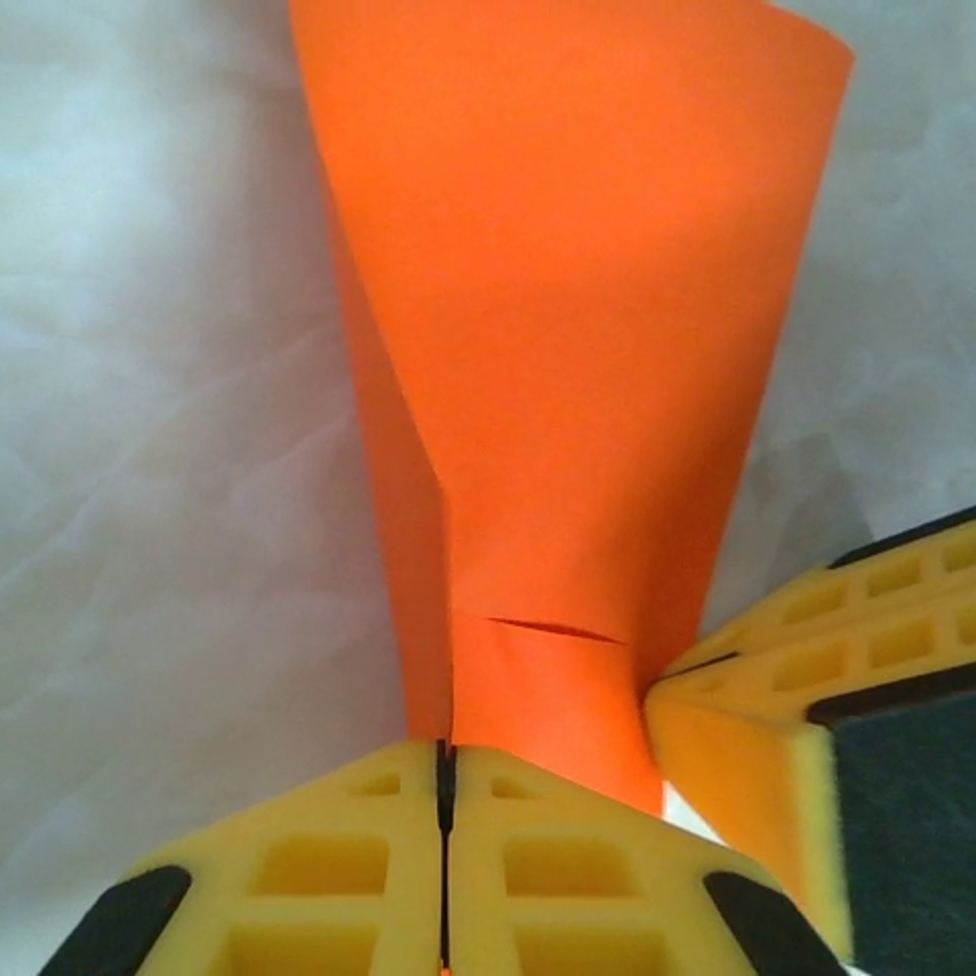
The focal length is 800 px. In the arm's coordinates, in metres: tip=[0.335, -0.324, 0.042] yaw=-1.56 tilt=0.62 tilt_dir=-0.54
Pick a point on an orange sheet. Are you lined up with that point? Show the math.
Orange sheet: at (570, 181)
Where the gripper would land if lowered vertically: (385, 736)
Error right in the picture: about 0.028 m
Error up in the picture: about 0.087 m
Picture right, in the arm's axes = (cos(yaw), sin(yaw)) = (cos(-1.56), sin(-1.56)) = (0.011, -1.000)
Picture up, in the arm's axes = (-sin(yaw), cos(yaw)) = (1.000, 0.011)
Move = error right * picture right + error up * picture up = 0.028 * (0.011, -1.000) + 0.087 * (1.000, 0.011) = (0.087, -0.027) m
New position = tip + move = (0.335, -0.324) + (0.087, -0.027) = (0.422, -0.351) m
Length of the move = sqrt(0.087^2 + (-0.027)^2) = 0.091 m
Lined up (within 0.02 m)? 0.091 >= 0.02, so no
